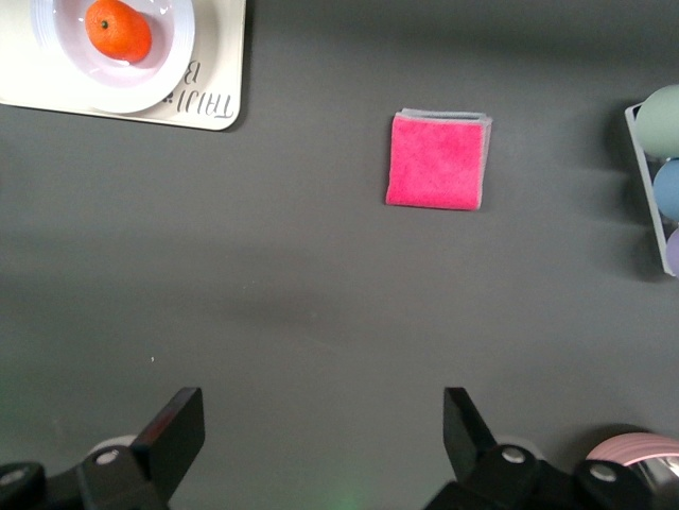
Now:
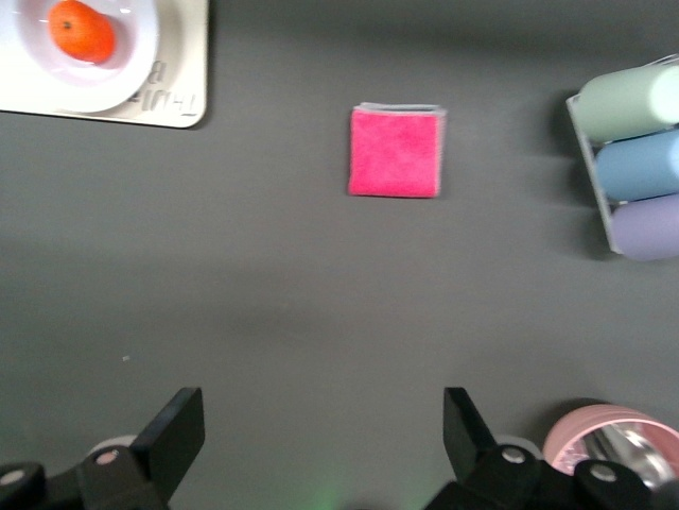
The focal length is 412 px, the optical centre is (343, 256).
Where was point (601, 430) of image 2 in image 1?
[643, 462]
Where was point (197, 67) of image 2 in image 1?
[233, 68]
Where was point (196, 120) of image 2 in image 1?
[230, 123]
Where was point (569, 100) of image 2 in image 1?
[628, 110]
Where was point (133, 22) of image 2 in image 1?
[169, 22]
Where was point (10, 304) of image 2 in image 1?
[41, 301]
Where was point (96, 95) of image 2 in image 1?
[130, 95]
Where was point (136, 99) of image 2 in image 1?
[170, 100]
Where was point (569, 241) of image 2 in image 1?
[617, 260]
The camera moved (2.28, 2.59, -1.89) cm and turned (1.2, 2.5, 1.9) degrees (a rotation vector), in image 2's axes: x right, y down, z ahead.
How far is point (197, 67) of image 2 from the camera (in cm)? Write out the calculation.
Same point in image 1: (233, 68)
Lens distortion: small
Without the rotation = (233, 68) rotated by (-1.2, -2.5, -1.9) degrees = (209, 80)
Disparity in y = 80 - 67 = 13 px
Pixels from centre = 80 - 256 = -176 px
Depth = (focal length * move down - pixels from centre * move ahead) / disparity = (412 * 2.59 - (-176) * (-1.89)) / 13 = (1067.08 - 332.64) / 13 = 734.44 / 13 = 56.5 cm
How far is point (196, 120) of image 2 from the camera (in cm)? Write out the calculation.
Same point in image 1: (230, 123)
Lens distortion: small
Without the rotation = (230, 123) rotated by (-1.2, -2.5, -1.9) degrees = (207, 135)
Disparity in y = 135 - 120 = 15 px
Pixels from centre = 135 - 256 = -121 px
Depth = (focal length * move down - pixels from centre * move ahead) / disparity = (412 * 2.59 - (-121) * (-1.89)) / 15 = (1067.08 - 228.69) / 15 = 838.39 / 15 = 55.9 cm
